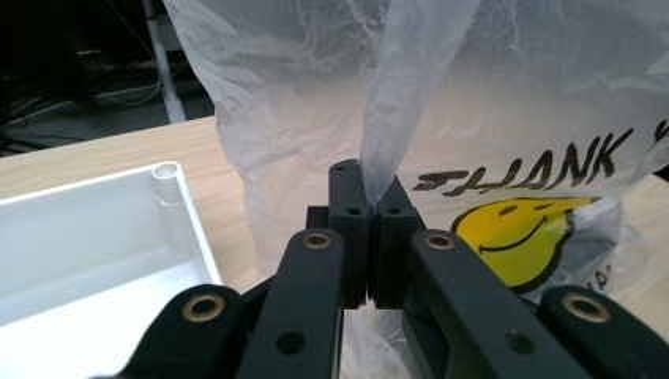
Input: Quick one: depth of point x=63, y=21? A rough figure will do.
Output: Approximately 116 centimeters.
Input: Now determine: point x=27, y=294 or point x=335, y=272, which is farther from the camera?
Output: Point x=27, y=294.
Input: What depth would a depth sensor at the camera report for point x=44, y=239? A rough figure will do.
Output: Approximately 23 centimeters.
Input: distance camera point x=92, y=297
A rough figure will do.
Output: Approximately 25 centimeters.
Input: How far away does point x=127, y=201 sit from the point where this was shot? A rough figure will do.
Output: Approximately 24 centimeters.
